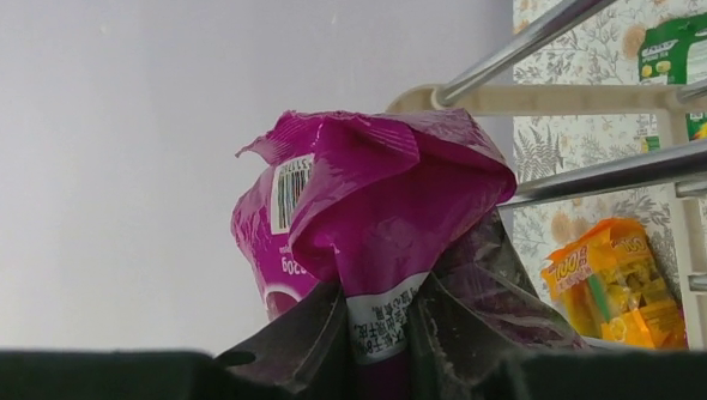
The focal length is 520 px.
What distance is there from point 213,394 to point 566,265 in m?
0.625

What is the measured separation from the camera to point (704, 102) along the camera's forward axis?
31.4 cm

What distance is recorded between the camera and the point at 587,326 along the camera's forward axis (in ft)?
1.886

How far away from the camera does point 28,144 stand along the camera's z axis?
0.670 m

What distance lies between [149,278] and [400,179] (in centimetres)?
68.0

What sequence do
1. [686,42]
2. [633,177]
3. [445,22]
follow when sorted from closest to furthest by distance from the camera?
[633,177] < [686,42] < [445,22]

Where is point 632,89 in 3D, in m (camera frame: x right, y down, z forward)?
(0.165, -0.066, 0.295)

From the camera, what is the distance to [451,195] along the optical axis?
0.416 ft

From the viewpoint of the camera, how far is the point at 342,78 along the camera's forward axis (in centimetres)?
76.9

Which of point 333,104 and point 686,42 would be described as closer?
point 686,42

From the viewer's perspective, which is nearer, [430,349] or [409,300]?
[430,349]

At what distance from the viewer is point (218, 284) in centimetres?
75.6

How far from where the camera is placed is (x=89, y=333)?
71.7cm

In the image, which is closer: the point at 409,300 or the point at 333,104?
the point at 409,300

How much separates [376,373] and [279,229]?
62mm

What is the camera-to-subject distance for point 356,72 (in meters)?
0.774

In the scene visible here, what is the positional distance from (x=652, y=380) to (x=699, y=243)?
0.334 meters

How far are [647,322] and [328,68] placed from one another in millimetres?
526

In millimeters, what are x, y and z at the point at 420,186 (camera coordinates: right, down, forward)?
(16, -3, 126)

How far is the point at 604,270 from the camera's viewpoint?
541 mm

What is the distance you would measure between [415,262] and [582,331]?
544mm

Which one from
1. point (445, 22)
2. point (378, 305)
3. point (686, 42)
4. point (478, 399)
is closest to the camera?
point (478, 399)

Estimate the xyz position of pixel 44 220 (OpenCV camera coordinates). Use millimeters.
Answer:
(-396, 27, 686)
